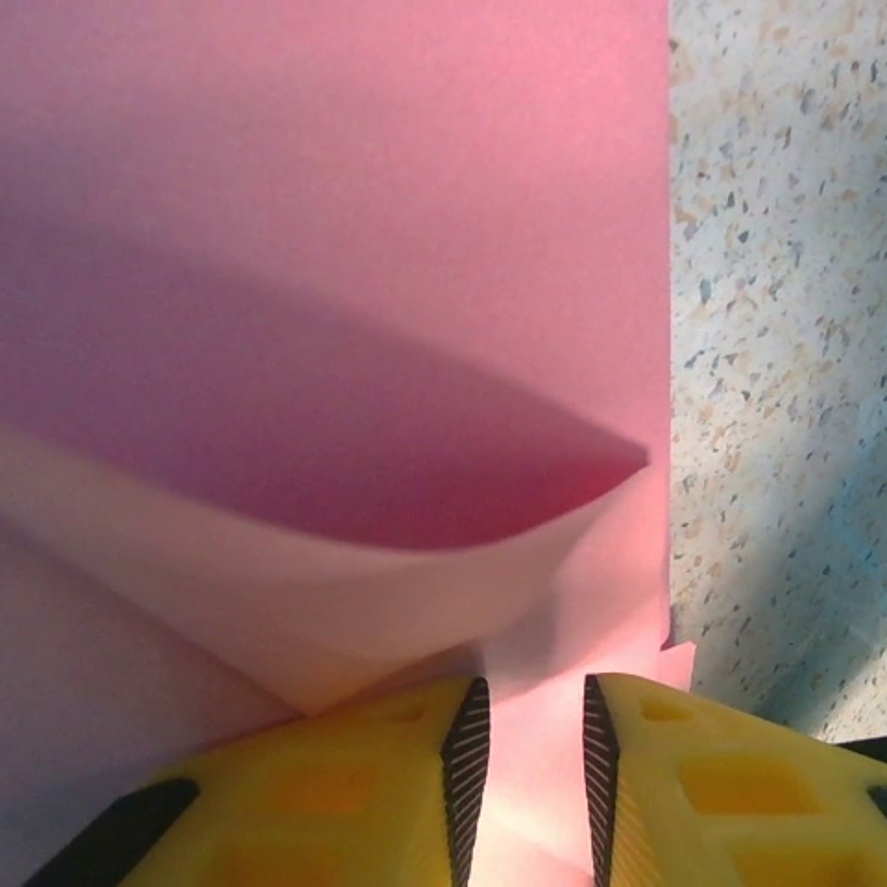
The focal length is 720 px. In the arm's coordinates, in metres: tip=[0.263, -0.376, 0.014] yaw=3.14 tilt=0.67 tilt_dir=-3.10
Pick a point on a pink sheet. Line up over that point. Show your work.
Pink sheet: at (300, 272)
Going straight down, the gripper lands at: (512, 690)
Gap right in the picture ≈ -0.021 m
Gap up in the picture ≈ 0.058 m
Picture right, in the arm's axes = (cos(yaw), sin(yaw)) = (cos(3.14), sin(3.14)) = (-1.000, 0.002)
Picture up, in the arm's axes = (-sin(yaw), cos(yaw)) = (-0.002, -1.000)
Move = gap right × picture right + gap up × picture up = -0.021 × (-1.000, 0.002) + 0.058 × (-0.002, -1.000) = (0.021, -0.058) m
New position = tip + move = (0.263, -0.376) + (0.021, -0.058) = (0.284, -0.434) m
Length of the move = √(0.021² + (-0.058)²) = 0.062 m
Lined up before moving (within 0.02 m)? 0.062 ≥ 0.02, so no
